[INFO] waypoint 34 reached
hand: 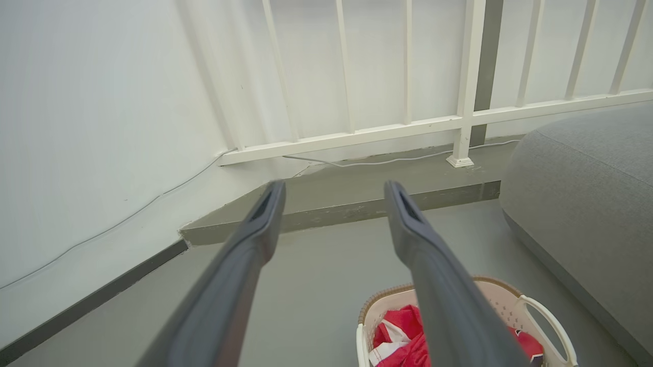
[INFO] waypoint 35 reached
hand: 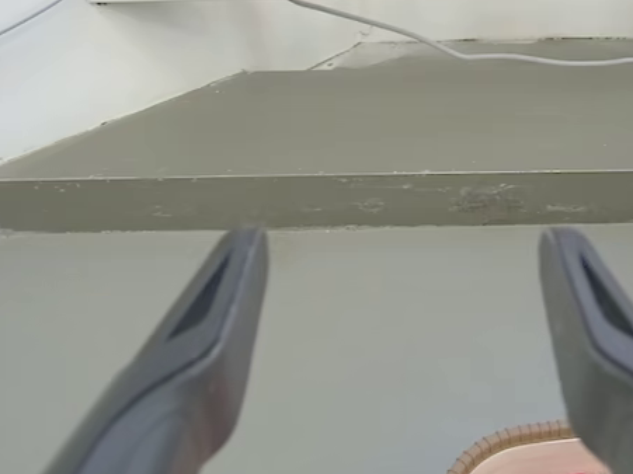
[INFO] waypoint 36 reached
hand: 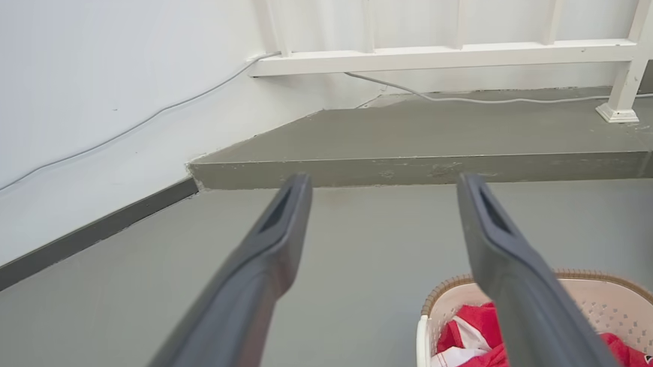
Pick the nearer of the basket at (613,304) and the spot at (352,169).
the basket at (613,304)
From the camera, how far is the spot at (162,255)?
about 0.736 m
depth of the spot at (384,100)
about 0.995 m
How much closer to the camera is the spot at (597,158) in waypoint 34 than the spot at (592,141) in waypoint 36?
0.307 m
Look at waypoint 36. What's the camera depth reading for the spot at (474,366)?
about 0.395 m
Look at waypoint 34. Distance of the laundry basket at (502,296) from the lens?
about 0.415 m
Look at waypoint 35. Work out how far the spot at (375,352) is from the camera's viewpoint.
about 0.632 m
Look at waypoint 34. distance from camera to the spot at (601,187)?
about 0.378 m
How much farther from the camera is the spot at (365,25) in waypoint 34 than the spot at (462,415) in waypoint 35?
0.296 m
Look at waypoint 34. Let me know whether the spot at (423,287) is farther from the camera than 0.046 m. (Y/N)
Y
